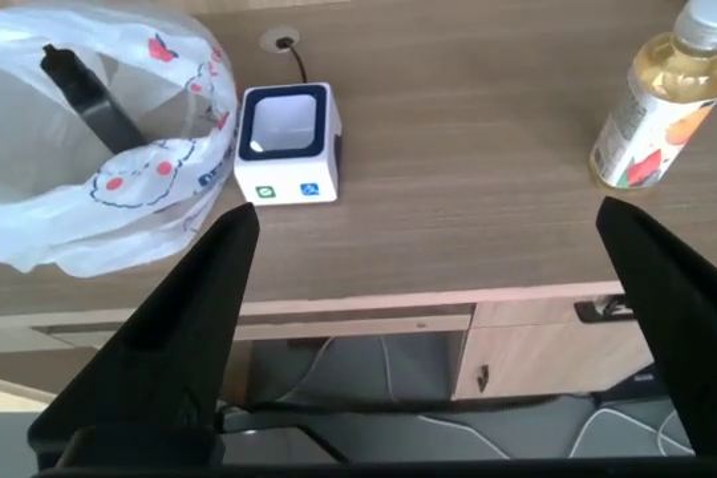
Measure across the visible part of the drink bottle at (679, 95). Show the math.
Physical span ~ 7.5 cm
Edge pixels: (630, 70), (711, 111)
Apparent span = sqrt((711 - 630)**2 + (111 - 70)**2) = 91 px
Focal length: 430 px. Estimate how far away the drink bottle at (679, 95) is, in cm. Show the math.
Distance from the camera = focal length * physical span / apparent span = 430 * 7.5 / 91 = 35.4 cm
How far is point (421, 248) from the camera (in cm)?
40.8
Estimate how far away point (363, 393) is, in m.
1.003
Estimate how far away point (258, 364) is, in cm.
105.9
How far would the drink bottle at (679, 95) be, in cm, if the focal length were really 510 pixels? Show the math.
Distance from the camera = focal length * physical span / apparent span = 510 * 7.5 / 91 = 42.0 cm
